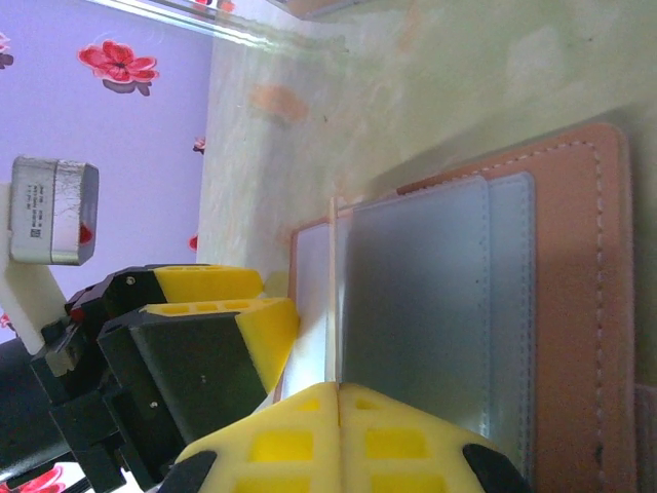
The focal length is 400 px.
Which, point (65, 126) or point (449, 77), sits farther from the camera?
point (65, 126)

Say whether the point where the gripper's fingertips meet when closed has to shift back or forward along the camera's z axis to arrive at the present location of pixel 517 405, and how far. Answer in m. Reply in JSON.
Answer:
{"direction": "back", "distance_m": 0.017}

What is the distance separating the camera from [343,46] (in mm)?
173

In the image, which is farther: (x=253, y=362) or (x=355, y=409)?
(x=253, y=362)

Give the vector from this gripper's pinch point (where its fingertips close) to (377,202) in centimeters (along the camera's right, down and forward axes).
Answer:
(1.3, -5.1, 3.5)

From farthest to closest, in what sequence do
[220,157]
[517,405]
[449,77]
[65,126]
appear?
[65,126]
[220,157]
[449,77]
[517,405]

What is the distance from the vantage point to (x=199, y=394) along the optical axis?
0.481 feet

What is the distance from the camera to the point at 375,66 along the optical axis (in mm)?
146

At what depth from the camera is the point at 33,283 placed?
167mm

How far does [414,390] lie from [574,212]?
5.8cm

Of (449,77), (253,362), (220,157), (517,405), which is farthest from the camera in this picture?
(220,157)

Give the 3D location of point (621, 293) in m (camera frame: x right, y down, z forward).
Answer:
(0.046, 0.007, 0.063)

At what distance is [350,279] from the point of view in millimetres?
138

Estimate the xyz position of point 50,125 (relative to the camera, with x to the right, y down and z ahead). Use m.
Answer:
(-0.441, -0.191, 0.621)

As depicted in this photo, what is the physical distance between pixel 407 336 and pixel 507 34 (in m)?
0.077

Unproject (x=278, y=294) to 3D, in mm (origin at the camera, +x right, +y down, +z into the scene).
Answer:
(-30, 27, 226)

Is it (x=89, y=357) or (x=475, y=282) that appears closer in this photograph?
(x=475, y=282)

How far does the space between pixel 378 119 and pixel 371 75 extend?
0.021 m

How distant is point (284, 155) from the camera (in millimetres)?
238

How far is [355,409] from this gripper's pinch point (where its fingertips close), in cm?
1.6

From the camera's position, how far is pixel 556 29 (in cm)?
7.9

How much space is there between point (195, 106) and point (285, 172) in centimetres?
57.1

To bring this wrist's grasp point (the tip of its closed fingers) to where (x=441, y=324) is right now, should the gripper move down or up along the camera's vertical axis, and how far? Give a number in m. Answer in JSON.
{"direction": "up", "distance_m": 0.018}

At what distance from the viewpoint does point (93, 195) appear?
18.0 centimetres

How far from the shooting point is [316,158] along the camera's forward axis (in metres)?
0.192

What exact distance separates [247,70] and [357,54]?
24.1cm
